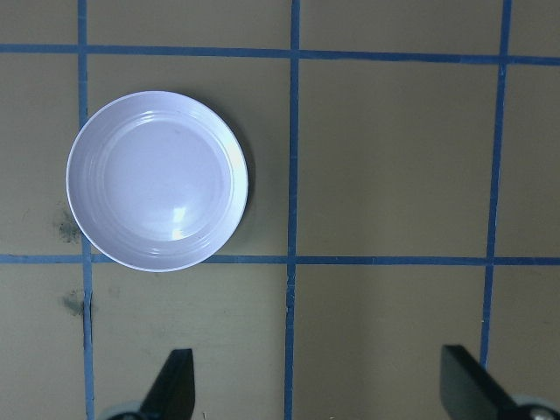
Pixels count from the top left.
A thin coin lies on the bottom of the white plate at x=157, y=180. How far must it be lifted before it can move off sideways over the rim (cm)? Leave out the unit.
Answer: 2.2
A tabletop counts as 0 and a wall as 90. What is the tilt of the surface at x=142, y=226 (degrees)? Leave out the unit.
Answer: 3
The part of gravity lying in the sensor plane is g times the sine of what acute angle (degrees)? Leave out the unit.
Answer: 5
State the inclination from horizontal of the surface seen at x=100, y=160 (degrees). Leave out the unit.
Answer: 24
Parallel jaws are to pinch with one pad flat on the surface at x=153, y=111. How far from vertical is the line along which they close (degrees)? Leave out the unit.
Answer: 32
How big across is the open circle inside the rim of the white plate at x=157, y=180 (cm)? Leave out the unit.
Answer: 19.0
